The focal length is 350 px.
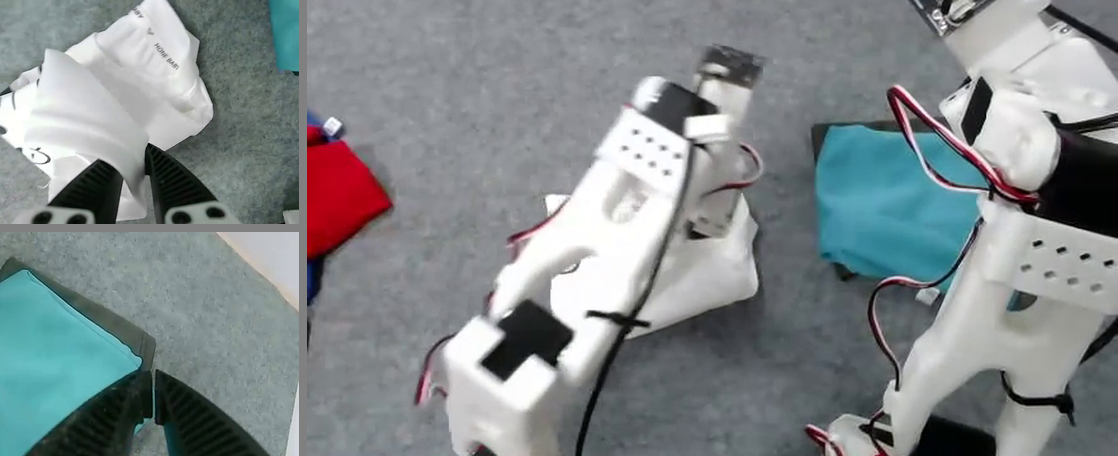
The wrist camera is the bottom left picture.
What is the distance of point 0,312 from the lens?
295 millimetres

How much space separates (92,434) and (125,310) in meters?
0.30

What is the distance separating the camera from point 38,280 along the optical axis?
1.044ft

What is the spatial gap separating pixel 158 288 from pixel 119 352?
114 mm

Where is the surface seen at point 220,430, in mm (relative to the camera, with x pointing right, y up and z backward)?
(20, -25, -99)

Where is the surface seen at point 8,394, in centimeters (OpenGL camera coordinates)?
(-10.9, -3.9, -28.1)

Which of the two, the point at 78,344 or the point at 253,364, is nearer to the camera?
the point at 78,344

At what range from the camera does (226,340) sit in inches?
18.64

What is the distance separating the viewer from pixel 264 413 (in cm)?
49.6

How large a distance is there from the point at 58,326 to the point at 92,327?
3.2 cm

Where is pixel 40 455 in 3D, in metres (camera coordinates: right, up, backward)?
(-0.027, -0.028, -0.092)

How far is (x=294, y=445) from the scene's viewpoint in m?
0.51

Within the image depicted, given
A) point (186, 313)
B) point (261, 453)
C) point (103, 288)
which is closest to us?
point (261, 453)

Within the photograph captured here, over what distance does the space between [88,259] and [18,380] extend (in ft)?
0.50

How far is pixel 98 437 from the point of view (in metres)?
0.10

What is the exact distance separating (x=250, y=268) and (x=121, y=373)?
11.41 inches

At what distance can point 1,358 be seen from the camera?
0.28 metres

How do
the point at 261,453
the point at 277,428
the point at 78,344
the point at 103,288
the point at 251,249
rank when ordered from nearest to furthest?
the point at 261,453, the point at 78,344, the point at 103,288, the point at 277,428, the point at 251,249

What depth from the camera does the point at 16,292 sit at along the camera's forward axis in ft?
0.99

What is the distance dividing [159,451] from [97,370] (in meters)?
0.13

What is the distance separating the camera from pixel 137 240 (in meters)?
0.41

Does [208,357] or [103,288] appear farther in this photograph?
[208,357]

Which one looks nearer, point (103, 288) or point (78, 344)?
point (78, 344)
